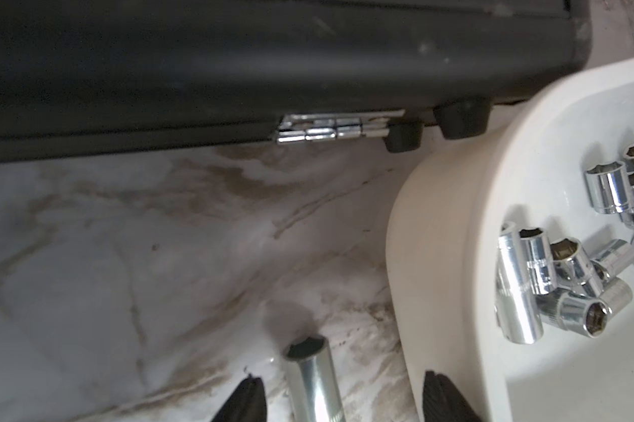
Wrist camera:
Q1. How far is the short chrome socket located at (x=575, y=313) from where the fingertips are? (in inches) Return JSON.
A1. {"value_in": 4.4}

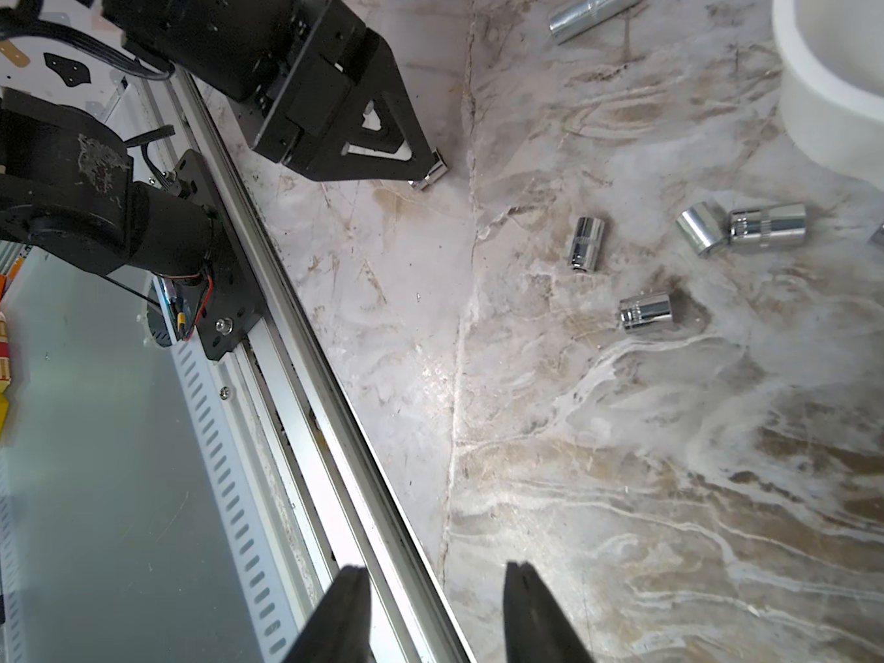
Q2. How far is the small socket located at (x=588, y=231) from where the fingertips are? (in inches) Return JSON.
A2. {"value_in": 7.0}

